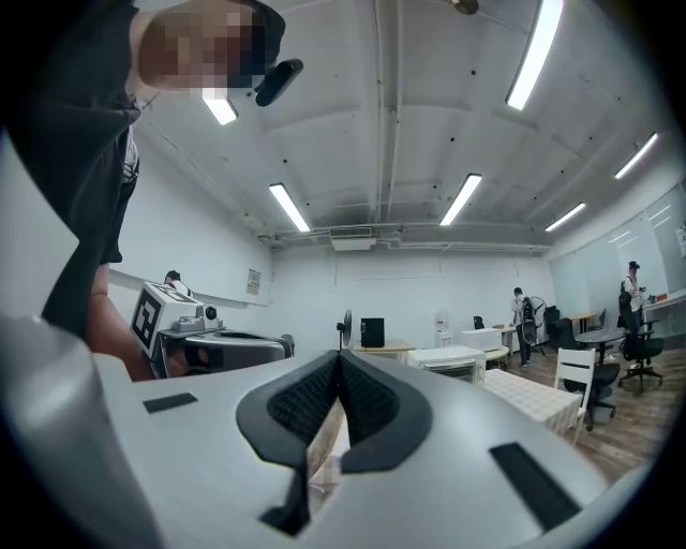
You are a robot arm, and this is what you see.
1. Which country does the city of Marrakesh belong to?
Marrakesh is in Morocco.
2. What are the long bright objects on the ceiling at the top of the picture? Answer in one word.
Lights
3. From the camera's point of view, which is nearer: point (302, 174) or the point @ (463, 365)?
the point @ (463, 365)
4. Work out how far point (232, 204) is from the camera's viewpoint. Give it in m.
2.46 m
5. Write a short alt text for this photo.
Fisheye view from a gripper in a bright white room with tables, chairs and several people.
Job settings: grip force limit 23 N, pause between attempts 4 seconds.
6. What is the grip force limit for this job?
The grip force limit is 23 N.
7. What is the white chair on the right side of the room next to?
The white chair is next to a table with a light checkered cover.
